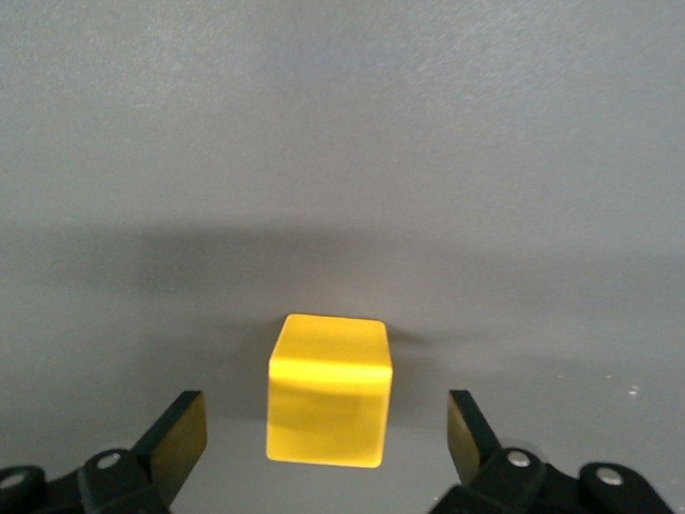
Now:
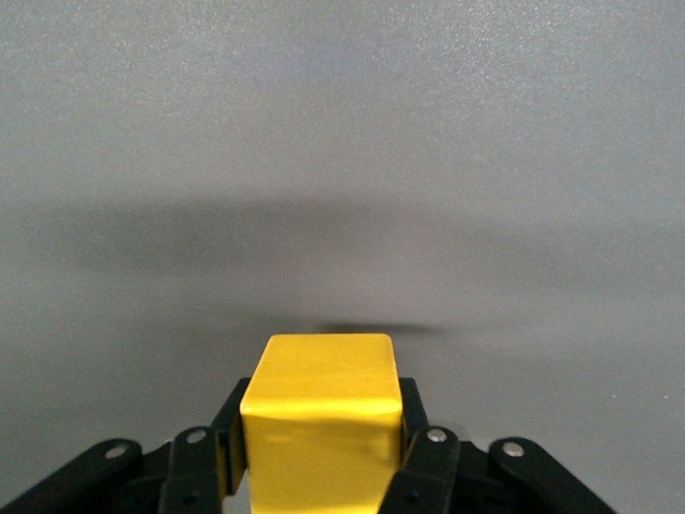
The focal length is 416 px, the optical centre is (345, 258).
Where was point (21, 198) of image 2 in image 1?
[1, 183]
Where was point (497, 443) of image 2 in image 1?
on the gripper
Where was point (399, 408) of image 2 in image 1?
moved
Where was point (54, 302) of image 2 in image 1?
[29, 283]
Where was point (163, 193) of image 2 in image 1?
[133, 179]
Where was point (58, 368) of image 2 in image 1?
[32, 349]
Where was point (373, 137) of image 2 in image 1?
[327, 126]
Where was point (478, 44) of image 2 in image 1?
[422, 41]
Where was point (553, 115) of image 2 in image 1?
[493, 106]
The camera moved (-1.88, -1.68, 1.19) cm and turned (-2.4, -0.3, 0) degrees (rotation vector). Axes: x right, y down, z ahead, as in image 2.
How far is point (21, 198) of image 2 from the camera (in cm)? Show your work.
In image 1: (1, 183)
Lens distortion: small
Without the rotation = (1, 183) rotated by (2.4, 0.3, 0) degrees = (2, 165)
Parallax in y = 165 - 198 = -33 px
Pixels from centre = 165 - 258 = -93 px
Depth = (focal length * move down - pixels from centre * move ahead) / parallax = (416 * (-1.68) - (-93) * 1.19) / (-33) = (-698.88 - (-110.67)) / (-33) = -588.21 / (-33) = 17.8 cm
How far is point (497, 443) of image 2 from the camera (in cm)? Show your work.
In image 1: it moves with the camera, so can't triangulate
Depth ≈ 11.2 cm
